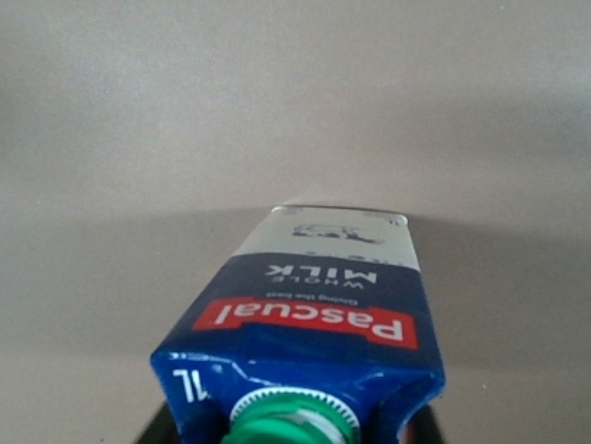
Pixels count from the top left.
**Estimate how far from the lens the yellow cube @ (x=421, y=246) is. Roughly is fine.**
not in the image

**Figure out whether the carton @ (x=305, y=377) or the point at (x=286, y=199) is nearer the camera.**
the carton @ (x=305, y=377)

